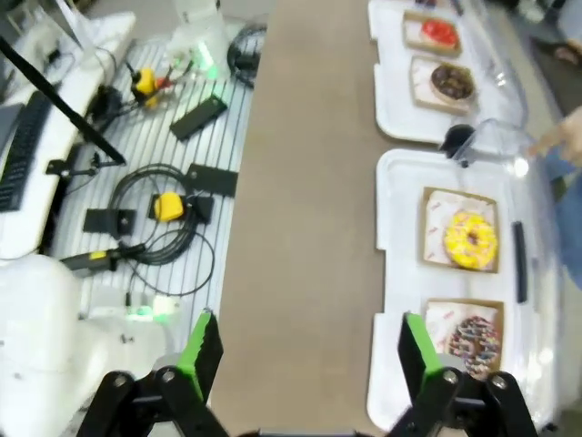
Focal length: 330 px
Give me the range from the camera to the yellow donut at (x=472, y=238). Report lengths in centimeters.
Approx. 48.7 cm.
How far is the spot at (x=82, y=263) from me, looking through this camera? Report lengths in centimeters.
Approx. 63.4 cm.
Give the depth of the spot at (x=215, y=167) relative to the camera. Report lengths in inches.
Approx. 29.0 in.
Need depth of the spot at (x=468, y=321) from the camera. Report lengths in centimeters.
Approx. 44.5 cm.
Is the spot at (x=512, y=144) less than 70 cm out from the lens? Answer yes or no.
Yes.
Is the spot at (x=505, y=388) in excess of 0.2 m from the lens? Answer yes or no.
No.
